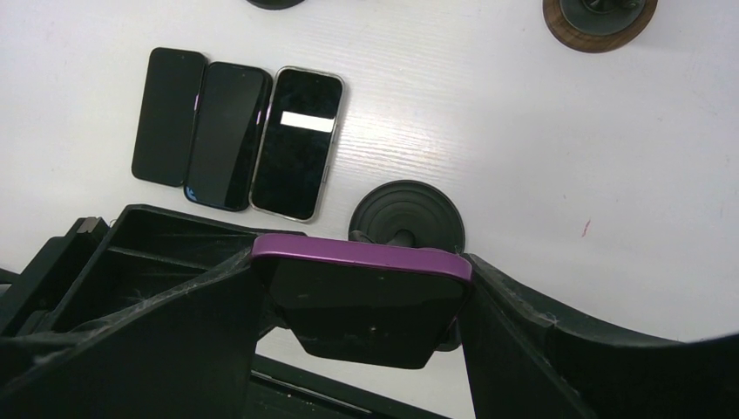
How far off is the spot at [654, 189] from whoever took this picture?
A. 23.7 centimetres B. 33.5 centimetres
B
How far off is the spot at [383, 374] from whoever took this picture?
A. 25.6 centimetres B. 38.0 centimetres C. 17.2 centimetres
B
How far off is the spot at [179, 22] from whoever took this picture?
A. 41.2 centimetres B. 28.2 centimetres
A
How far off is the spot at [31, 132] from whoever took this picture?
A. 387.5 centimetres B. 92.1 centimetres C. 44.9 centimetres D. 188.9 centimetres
C
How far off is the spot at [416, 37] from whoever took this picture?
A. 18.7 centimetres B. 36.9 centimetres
B
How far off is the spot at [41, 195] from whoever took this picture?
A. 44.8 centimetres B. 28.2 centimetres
A
